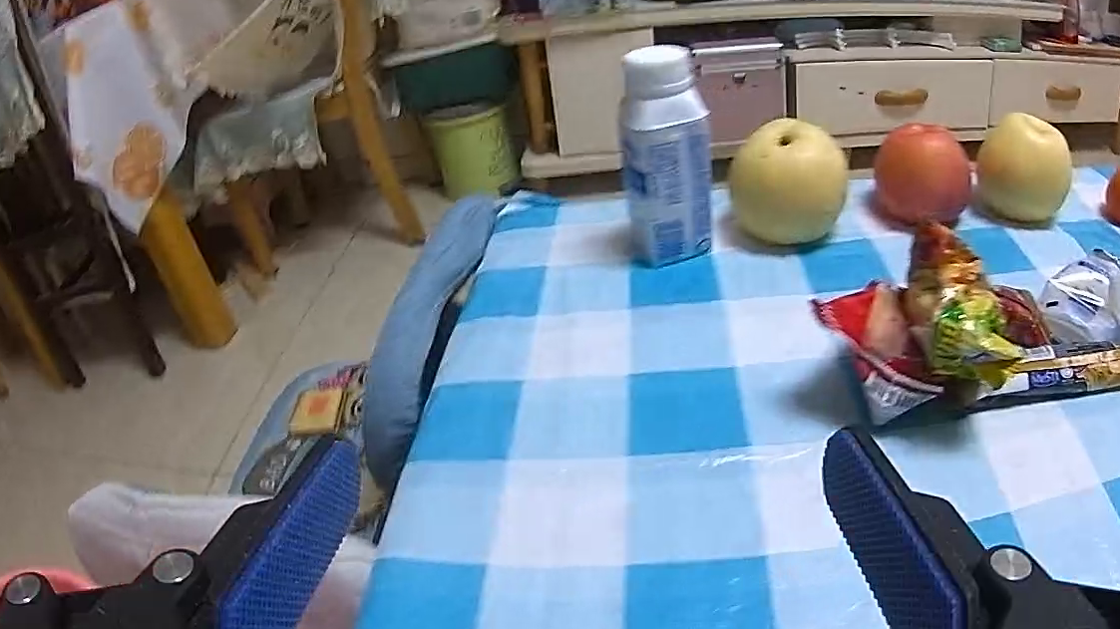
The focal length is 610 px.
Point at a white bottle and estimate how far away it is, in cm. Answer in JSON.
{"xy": [665, 162], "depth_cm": 35.7}
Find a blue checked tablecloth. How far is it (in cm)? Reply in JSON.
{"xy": [600, 417], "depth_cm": 29.2}
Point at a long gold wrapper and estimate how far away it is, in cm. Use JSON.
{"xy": [1089, 372], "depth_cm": 23.2}
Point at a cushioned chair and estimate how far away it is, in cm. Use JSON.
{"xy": [401, 357], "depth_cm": 34.6}
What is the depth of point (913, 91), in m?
1.275
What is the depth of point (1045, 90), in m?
1.240
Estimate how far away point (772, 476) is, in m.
0.246
